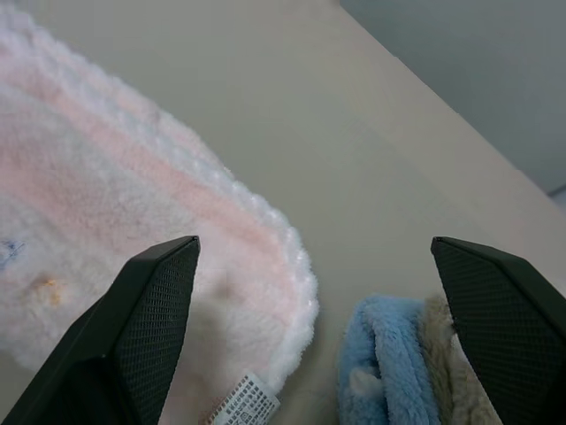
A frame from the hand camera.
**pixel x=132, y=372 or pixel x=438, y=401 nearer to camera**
pixel x=132, y=372

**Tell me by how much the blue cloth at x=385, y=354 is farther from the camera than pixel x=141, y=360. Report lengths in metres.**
0.054

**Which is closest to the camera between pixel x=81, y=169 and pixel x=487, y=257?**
pixel x=487, y=257

